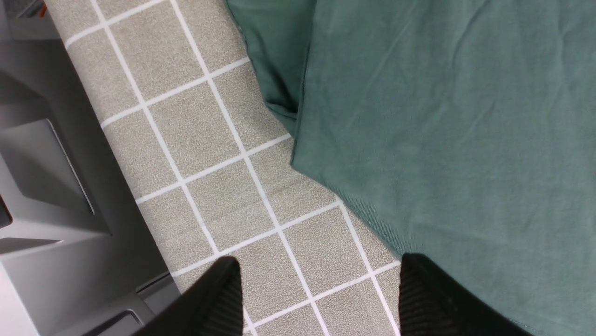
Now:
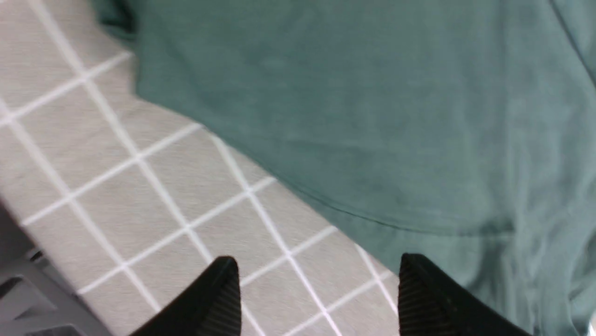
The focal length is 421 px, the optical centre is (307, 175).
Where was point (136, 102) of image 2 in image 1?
[285, 179]
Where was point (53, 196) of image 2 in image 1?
[205, 252]
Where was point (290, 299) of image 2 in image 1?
out of view
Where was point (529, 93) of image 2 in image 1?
out of view
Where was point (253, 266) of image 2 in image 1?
out of view
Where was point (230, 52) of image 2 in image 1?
[374, 144]
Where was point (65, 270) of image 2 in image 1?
hidden
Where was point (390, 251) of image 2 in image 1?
out of view
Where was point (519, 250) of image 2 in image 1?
out of view
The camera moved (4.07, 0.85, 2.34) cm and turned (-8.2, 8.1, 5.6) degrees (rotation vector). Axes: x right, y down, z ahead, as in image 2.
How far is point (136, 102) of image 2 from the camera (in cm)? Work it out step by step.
In image 1: (285, 179)
Lens distortion: small
With the camera's turn undone = (285, 179) rotated by (8.2, -8.1, -5.6) degrees = (222, 123)
Disparity in x = 222 - 136 = 86 px
Pixels from centre = 222 - 307 = -85 px
Depth = (focal length * move right - pixels from centre * move ahead) / disparity = (421 * 4.07 - (-85) * 2.34) / 86 = (1713.47 - (-198.9)) / 86 = 1912.37 / 86 = 22.2 cm
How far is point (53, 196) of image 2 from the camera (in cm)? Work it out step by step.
In image 1: (205, 252)
Lens distortion: small
With the camera's turn undone = (205, 252) rotated by (8.2, -8.1, -5.6) degrees = (147, 206)
Disparity in x = 147 - 53 = 94 px
Pixels from centre = 147 - 307 = -160 px
Depth = (focal length * move right - pixels from centre * move ahead) / disparity = (421 * 4.07 - (-160) * 2.34) / 94 = (1713.47 - (-374.4)) / 94 = 2087.87 / 94 = 22.2 cm
